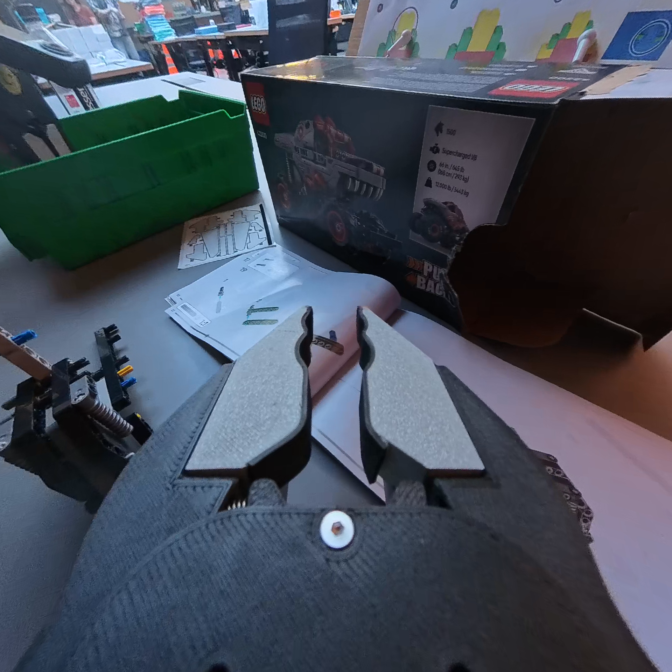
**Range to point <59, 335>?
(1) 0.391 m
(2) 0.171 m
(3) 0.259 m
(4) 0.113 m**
3

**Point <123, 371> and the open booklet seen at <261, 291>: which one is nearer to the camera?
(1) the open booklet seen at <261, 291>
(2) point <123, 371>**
2

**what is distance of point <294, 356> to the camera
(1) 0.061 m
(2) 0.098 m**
2

